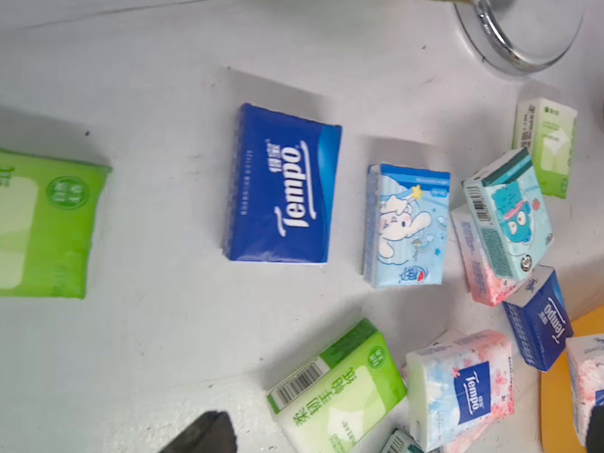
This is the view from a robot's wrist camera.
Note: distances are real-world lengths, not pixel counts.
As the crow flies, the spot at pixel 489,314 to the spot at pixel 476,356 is 87 mm.
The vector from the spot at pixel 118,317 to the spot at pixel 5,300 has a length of 41 mm.
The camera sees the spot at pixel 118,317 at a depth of 213 mm.
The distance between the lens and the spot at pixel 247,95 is 218 mm.
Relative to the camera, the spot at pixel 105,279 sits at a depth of 209 mm.
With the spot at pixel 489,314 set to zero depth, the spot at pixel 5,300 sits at -104 mm.
